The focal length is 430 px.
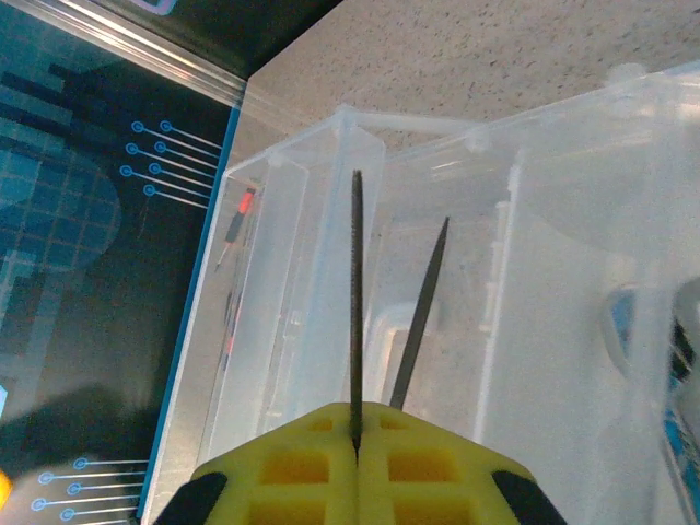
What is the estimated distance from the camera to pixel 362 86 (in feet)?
1.320

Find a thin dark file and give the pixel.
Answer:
(356,296)

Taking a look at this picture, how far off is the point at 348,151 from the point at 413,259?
14.6 centimetres

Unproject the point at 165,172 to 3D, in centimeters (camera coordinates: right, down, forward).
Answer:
(-30.6, -15.6, 70.1)

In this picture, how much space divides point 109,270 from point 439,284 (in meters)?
0.580

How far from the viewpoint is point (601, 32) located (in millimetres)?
221

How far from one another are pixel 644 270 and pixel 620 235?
2.1 centimetres

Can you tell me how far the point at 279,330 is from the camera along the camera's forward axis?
19.4cm

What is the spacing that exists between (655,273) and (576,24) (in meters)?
0.152

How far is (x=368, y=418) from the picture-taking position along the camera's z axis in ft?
0.265

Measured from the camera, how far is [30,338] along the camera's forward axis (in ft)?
1.973

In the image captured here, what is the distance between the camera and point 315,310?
15.5cm

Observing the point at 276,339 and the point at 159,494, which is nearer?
the point at 276,339

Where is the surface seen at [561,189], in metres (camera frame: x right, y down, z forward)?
(0.107, -0.039, 0.217)

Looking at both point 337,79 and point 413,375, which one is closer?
point 413,375

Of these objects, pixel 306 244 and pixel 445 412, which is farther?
pixel 445 412

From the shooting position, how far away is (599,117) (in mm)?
119

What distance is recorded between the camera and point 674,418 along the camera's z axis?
5.92 inches
